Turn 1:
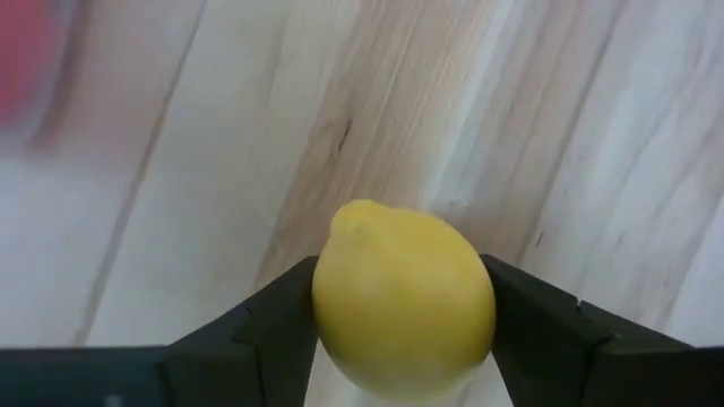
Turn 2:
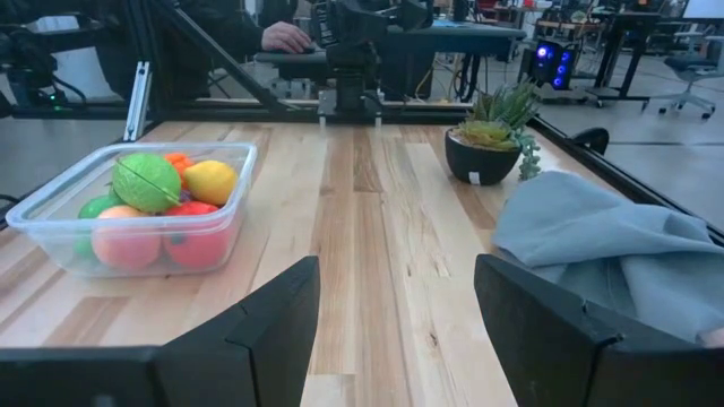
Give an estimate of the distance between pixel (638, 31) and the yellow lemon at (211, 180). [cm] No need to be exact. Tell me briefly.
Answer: Roughly 525 centimeters in a straight line.
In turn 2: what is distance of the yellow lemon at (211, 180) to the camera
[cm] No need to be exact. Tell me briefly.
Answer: 35 centimeters from the camera.
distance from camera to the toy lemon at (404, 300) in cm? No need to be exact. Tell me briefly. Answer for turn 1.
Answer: Approximately 8 centimeters.
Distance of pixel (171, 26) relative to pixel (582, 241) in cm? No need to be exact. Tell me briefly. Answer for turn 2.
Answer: My estimate is 72 centimeters.
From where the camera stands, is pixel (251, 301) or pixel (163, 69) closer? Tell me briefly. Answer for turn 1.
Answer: Pixel (251, 301), it seems.
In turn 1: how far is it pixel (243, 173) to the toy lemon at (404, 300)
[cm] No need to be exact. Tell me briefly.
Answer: ~7 centimeters
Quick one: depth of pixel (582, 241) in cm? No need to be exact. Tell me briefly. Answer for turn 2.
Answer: Roughly 30 centimeters.
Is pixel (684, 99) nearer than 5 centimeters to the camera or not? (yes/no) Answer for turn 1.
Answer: no
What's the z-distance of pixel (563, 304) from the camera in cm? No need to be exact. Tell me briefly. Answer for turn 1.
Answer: 7 centimeters.
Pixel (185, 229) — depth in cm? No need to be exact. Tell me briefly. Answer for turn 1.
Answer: Roughly 11 centimeters from the viewpoint.
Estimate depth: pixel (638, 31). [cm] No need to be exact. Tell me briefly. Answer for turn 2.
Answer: It's roughly 404 centimeters from the lens.
